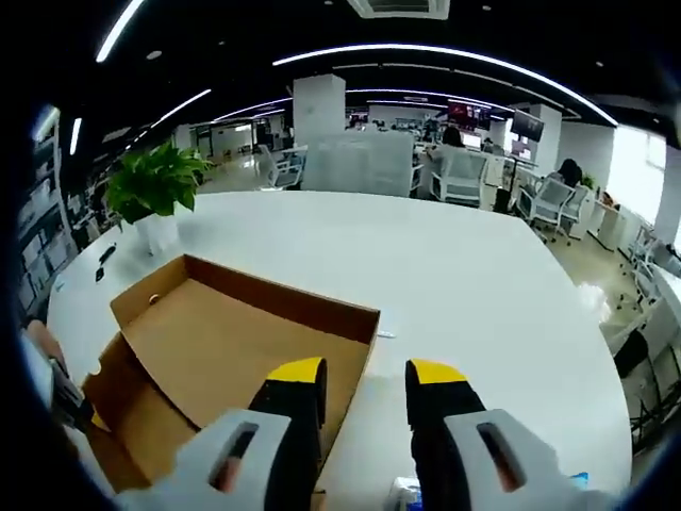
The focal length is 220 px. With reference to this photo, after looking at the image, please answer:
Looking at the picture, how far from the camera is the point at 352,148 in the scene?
839 millimetres

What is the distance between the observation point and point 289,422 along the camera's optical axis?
5.7 centimetres

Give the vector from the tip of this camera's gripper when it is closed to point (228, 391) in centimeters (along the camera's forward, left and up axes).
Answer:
(1.3, 12.0, -5.5)

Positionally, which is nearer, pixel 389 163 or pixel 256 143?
pixel 389 163

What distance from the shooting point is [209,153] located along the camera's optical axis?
170.85 inches

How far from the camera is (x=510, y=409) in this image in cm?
17.8

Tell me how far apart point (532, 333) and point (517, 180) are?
3.06m

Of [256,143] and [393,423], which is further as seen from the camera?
[256,143]

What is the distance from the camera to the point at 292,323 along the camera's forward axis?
0.733 ft

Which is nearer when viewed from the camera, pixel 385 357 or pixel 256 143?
pixel 385 357

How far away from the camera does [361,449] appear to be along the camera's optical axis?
165mm

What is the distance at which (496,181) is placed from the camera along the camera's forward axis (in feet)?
12.19

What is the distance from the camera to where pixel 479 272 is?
0.41 meters

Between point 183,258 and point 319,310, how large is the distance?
231mm

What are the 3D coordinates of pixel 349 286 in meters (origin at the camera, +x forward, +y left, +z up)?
(0.382, 0.015, -0.047)

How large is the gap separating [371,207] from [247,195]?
0.58 m

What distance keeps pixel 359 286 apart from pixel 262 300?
185 mm

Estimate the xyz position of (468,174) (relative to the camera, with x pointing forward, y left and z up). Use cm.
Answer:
(203.1, -116.0, 89.8)

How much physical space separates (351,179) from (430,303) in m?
0.68

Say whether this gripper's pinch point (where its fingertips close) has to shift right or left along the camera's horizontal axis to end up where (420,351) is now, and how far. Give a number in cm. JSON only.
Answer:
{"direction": "right", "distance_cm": 7.1}

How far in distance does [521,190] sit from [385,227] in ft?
8.69

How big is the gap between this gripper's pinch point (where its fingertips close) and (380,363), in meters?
0.15

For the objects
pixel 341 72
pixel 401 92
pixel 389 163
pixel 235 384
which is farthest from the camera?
pixel 401 92

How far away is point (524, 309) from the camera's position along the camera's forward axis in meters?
0.32

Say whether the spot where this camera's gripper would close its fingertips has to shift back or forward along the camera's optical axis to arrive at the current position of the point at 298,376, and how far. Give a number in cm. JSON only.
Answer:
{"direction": "back", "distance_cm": 4.1}

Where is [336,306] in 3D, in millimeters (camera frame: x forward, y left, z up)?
(206, 20, -43)

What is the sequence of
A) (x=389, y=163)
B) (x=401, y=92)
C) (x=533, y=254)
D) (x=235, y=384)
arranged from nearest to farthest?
(x=235, y=384) → (x=533, y=254) → (x=389, y=163) → (x=401, y=92)
